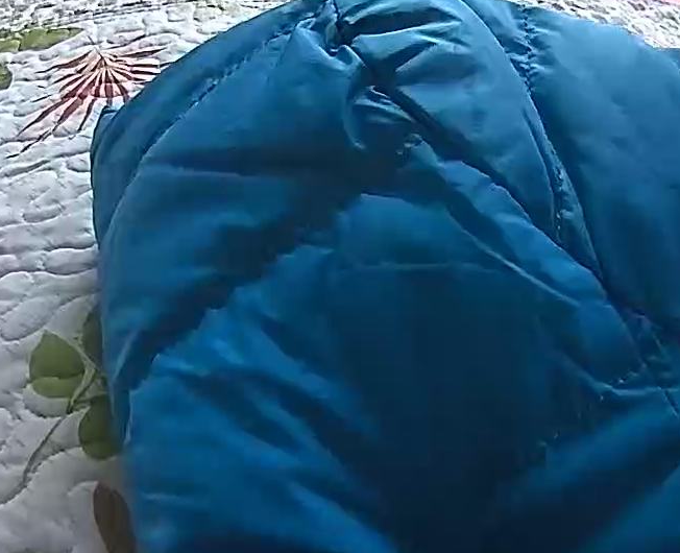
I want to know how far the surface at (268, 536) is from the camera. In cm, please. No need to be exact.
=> Roughly 11 centimeters from the viewpoint.
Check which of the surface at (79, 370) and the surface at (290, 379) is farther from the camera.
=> The surface at (79, 370), it's more distant.
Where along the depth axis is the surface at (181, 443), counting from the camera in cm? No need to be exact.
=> About 12 centimeters.
